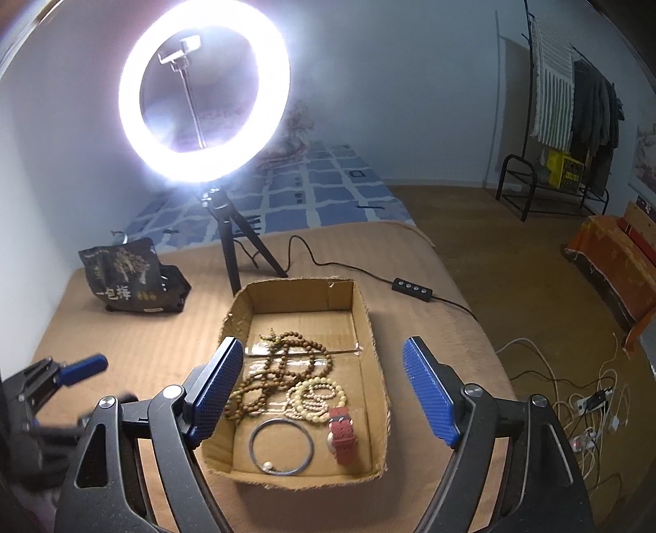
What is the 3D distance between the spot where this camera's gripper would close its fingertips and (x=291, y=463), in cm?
18.8

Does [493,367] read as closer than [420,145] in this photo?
Yes

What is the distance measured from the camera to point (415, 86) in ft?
3.908

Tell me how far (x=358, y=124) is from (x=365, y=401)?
1549mm

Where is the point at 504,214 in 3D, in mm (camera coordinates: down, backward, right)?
(-379, -1302, 1178)

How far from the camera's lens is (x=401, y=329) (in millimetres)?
351

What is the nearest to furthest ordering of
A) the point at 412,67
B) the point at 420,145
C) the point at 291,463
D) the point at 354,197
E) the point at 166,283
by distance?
the point at 291,463
the point at 166,283
the point at 354,197
the point at 412,67
the point at 420,145

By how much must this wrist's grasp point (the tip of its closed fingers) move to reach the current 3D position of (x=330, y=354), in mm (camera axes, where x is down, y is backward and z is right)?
(72, -192, 9)

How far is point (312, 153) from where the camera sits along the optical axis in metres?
1.214

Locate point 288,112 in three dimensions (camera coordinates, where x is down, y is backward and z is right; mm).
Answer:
(-643, -867, -137)

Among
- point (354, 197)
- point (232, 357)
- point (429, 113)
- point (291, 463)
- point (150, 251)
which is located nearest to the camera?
point (232, 357)

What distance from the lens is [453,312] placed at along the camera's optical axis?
1.199ft

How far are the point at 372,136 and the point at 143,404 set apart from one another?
1.685m

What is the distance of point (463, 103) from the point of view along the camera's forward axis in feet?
4.057

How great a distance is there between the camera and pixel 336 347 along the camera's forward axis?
330 millimetres

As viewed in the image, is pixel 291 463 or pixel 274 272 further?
pixel 274 272

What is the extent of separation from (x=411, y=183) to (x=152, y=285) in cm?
171.6

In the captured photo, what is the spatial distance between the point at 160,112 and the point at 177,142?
54 mm

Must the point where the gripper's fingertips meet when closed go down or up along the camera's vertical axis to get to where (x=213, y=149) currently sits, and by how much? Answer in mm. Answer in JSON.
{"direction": "up", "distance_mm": 195}

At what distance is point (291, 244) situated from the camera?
21.21 inches

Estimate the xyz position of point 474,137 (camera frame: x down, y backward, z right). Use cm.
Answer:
(-98.1, -139.4, 110.0)

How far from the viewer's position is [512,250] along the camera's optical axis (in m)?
1.011

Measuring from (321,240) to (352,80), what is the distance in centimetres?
126.6

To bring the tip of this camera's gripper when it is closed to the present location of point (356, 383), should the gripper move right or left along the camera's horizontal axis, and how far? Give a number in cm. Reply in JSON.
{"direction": "right", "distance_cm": 4.1}

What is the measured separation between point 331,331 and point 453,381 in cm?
28.0

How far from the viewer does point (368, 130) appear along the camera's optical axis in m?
1.396

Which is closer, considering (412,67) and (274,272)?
(274,272)
